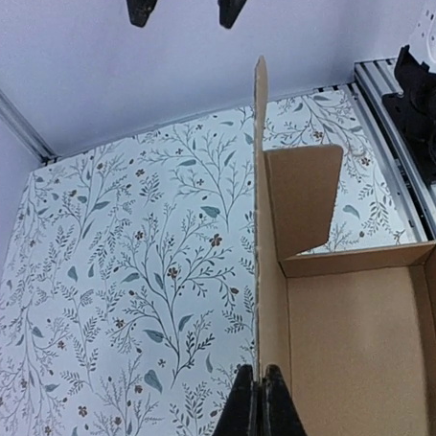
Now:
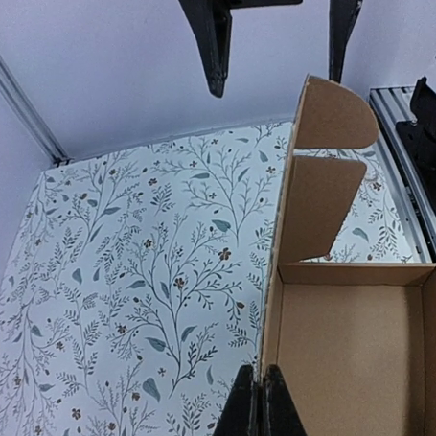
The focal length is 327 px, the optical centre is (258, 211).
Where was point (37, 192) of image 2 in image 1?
[28, 193]
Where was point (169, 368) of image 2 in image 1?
[168, 359]
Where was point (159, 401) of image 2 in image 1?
[161, 392]
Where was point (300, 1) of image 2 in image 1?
moved
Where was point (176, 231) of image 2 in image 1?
[166, 221]
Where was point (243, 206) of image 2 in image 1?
[232, 190]
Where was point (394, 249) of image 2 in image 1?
[386, 224]
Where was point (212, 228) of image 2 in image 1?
[201, 215]
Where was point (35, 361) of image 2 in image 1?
[39, 362]
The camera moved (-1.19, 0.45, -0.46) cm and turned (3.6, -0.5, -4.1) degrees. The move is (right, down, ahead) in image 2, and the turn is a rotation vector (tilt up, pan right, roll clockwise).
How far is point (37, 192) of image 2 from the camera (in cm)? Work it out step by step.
In image 1: (28, 193)
Lens distortion: too large to triangulate
Depth by eye ~ 60.1 cm
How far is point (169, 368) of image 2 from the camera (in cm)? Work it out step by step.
In image 1: (168, 359)
Lens distortion: too large to triangulate
Depth by eye ~ 36.8 cm
